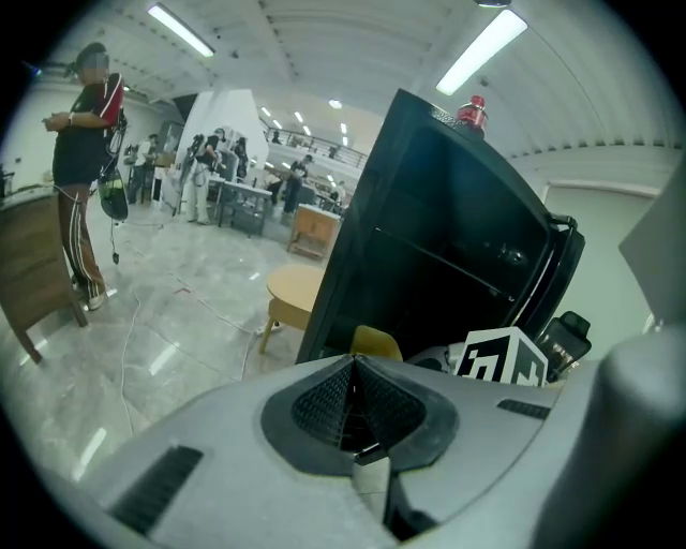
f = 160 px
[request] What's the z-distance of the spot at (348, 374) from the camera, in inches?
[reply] 3.7 in
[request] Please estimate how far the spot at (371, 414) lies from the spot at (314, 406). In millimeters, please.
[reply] 39 mm
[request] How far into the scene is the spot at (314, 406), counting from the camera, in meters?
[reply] 0.066 m
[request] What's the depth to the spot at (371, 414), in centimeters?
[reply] 8.0 cm
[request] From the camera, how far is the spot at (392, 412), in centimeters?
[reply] 6.6 cm
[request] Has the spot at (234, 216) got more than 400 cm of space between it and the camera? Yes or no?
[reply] no
